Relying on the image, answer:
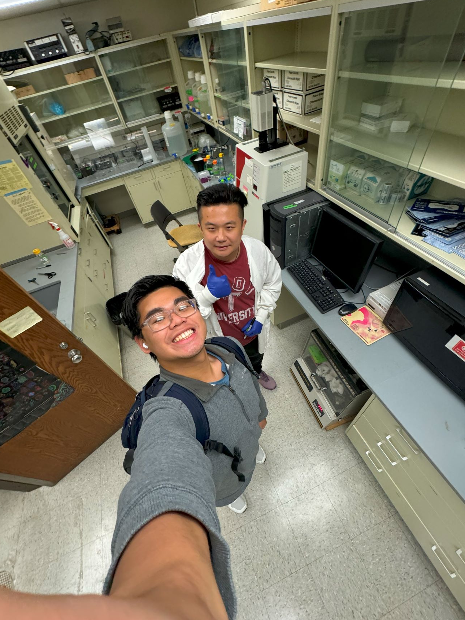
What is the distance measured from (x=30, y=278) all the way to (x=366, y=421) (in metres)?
2.70

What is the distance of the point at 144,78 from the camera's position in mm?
3654

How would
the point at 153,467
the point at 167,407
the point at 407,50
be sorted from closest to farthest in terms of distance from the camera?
1. the point at 153,467
2. the point at 167,407
3. the point at 407,50

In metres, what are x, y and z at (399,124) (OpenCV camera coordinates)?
(0.83, -0.92, 1.24)

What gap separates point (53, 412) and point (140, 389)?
2.53ft

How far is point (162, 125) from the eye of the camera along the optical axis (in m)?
3.87

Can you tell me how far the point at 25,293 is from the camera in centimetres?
120

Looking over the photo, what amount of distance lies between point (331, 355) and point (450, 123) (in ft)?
4.69

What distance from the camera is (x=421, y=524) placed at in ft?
4.15

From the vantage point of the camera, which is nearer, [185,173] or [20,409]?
[20,409]

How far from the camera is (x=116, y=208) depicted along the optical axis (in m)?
4.51

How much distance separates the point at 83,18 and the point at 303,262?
4.15m

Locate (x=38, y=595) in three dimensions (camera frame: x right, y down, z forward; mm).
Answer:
(-230, 338, 299)

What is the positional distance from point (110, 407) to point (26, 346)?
0.83m

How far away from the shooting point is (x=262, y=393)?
7.05ft

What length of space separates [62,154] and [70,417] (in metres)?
3.89

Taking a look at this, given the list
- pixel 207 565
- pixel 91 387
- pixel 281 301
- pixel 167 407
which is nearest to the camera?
pixel 207 565

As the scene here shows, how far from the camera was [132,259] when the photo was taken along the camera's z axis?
367 cm

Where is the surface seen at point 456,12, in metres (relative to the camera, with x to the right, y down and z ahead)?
(0.81, -1.08, 0.91)

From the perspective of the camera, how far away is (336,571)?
136 cm

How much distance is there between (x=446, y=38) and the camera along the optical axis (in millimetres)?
963

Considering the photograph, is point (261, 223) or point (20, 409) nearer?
point (20, 409)

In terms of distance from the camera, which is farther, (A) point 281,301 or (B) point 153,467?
(A) point 281,301
